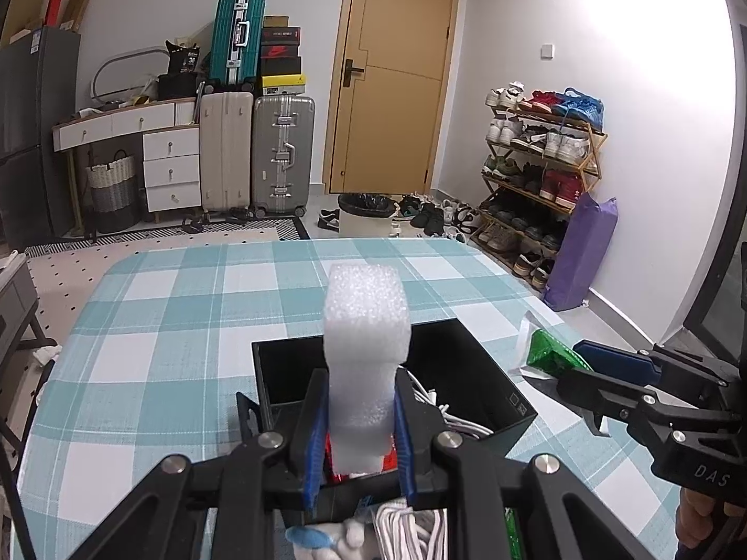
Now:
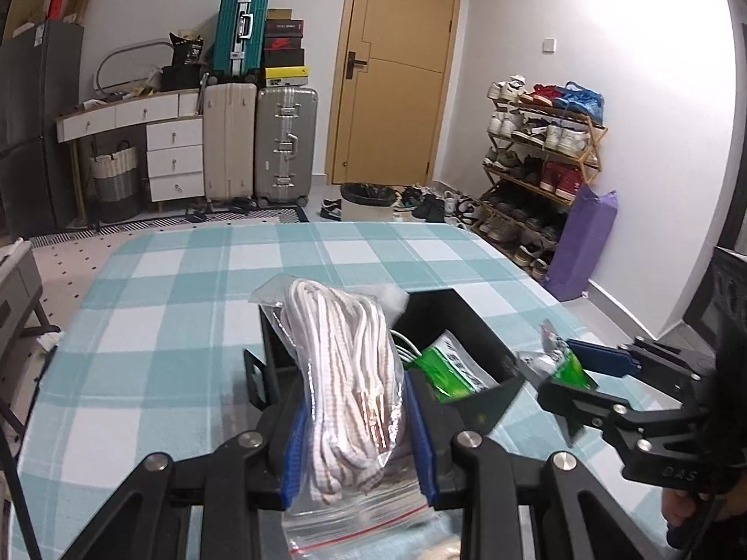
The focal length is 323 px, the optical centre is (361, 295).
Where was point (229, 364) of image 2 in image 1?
[224, 399]
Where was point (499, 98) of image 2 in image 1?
[498, 105]
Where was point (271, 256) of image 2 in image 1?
[267, 277]
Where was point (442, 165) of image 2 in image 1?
[440, 173]
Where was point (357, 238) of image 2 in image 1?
[355, 256]
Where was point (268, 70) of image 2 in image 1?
[264, 78]
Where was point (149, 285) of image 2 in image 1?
[142, 309]
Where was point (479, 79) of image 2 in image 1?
[478, 86]
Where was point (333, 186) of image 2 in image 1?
[330, 195]
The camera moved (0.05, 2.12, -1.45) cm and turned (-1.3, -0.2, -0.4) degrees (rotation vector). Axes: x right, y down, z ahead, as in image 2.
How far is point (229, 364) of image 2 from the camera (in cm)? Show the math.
In image 1: (224, 399)
Lens distortion: too large to triangulate
Depth ≈ 27.7 cm
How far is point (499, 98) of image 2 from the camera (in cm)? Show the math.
In image 1: (498, 105)
Lens distortion: too large to triangulate
Depth ≈ 144.4 cm
